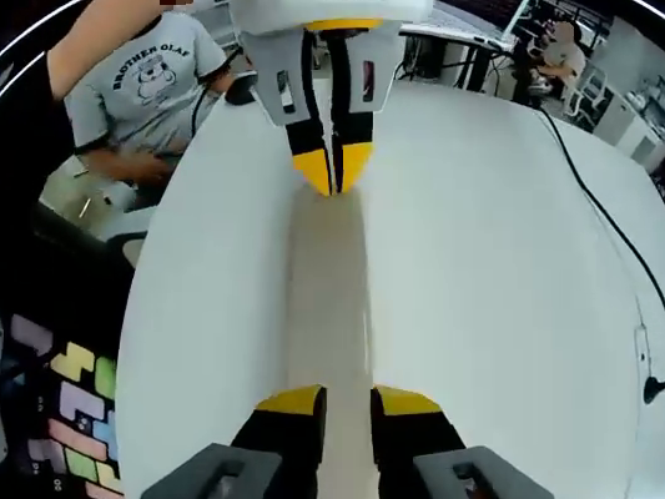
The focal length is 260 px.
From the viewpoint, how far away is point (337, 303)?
0.184 metres

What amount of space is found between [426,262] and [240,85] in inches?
14.54

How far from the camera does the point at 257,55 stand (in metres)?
0.104

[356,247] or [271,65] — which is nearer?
[271,65]

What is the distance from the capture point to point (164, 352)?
6.71 inches

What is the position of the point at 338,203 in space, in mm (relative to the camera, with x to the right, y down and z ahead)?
(5, -40, 228)

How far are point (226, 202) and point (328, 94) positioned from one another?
22.9 centimetres

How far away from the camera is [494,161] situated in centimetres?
26.2

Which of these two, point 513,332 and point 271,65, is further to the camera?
point 513,332

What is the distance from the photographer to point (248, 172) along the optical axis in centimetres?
26.0

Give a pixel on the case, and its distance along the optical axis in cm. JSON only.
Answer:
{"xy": [328, 344], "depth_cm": 16.9}

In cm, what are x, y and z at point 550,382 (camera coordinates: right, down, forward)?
(18.0, 10.7, 13.9)

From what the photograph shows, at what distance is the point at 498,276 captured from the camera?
0.622ft

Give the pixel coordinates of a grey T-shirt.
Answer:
[154,77]

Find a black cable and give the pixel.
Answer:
(644, 266)

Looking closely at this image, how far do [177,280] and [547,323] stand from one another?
32.7 cm

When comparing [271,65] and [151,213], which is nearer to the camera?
[271,65]

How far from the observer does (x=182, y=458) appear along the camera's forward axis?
0.127 metres

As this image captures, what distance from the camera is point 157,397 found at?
0.151 metres

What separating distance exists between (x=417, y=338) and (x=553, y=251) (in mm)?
181
